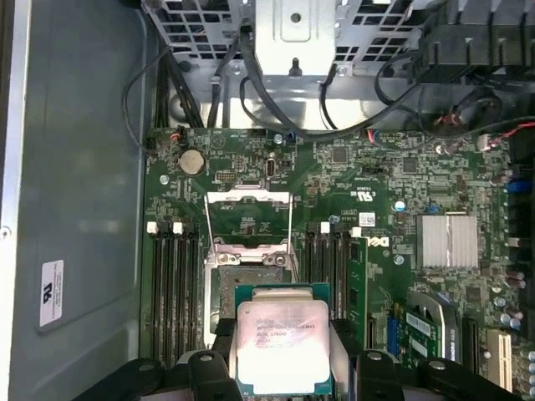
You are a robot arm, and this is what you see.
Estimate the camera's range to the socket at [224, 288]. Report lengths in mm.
267 mm.

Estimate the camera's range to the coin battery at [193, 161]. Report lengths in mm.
271 mm.

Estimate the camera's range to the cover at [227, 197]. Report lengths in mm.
231 mm.

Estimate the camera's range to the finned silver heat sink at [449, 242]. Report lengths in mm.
261 mm.

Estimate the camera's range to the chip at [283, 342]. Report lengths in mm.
150 mm.

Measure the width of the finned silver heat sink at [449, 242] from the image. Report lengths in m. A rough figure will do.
0.05 m.

